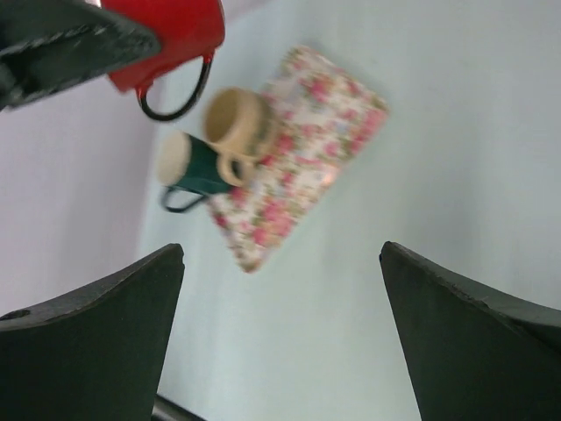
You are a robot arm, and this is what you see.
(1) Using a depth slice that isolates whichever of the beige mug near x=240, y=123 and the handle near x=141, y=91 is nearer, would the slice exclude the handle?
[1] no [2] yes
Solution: [1]
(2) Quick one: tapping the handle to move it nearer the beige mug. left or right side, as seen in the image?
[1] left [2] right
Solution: [1]
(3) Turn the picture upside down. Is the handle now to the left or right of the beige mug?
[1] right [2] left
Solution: [1]
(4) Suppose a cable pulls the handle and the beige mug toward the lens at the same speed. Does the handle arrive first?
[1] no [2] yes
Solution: [2]
